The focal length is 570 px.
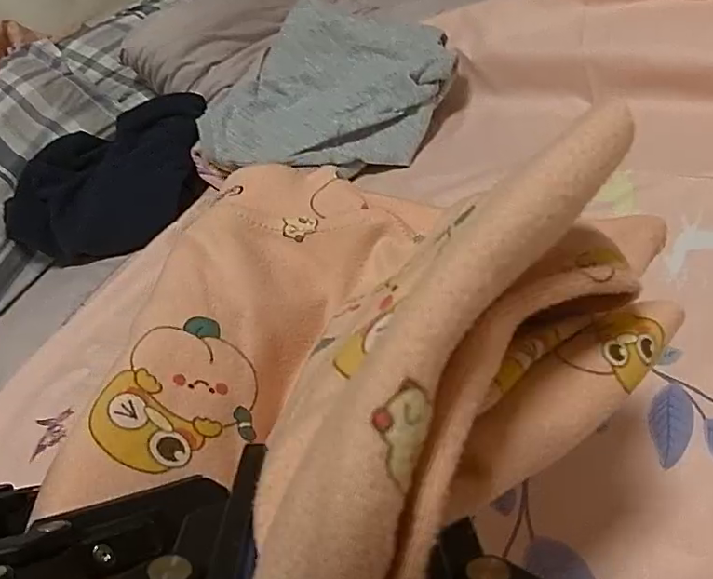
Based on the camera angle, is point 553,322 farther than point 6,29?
No

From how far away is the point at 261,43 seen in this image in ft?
2.791

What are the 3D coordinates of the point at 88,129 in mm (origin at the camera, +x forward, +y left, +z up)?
(776, 403, 247)

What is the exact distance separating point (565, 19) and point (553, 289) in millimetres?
513

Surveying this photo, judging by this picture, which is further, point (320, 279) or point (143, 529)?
point (320, 279)

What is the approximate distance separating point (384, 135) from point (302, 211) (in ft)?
1.223

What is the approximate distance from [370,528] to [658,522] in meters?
0.202

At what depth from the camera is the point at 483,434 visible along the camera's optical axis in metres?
0.108

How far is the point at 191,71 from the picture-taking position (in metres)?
0.799

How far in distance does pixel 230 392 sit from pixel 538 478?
0.546 feet

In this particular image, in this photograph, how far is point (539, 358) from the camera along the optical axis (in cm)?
11.3

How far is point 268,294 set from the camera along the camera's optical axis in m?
0.174

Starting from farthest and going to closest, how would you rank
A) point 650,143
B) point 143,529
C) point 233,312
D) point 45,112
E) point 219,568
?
point 45,112 → point 650,143 → point 233,312 → point 143,529 → point 219,568

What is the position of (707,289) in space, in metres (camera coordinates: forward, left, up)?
(0.289, -0.205, 0.002)

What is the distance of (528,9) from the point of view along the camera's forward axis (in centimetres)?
52.3

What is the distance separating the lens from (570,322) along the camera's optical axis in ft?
0.370

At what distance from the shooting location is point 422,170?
1.698 ft

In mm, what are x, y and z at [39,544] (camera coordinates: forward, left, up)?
(99, 67, -54)

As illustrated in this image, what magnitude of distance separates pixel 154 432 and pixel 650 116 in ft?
1.571

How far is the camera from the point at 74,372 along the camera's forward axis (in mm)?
481

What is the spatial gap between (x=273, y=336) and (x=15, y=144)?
29.55 inches

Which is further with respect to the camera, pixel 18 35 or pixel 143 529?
pixel 18 35

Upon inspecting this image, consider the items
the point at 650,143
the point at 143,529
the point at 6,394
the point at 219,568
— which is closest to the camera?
the point at 219,568
